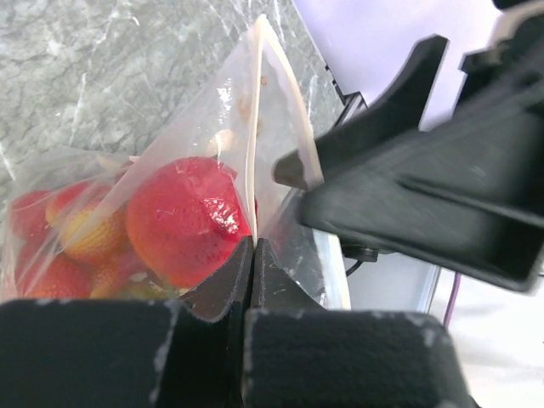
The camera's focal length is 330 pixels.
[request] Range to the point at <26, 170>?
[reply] 0.268 m
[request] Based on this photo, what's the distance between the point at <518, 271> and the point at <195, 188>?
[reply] 0.146 m
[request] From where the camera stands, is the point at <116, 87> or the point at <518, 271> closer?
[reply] The point at <518, 271>
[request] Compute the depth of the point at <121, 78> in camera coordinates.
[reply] 0.323 m
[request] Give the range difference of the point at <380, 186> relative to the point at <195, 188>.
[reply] -0.071 m
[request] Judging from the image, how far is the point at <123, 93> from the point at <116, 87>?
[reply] 0.008 m
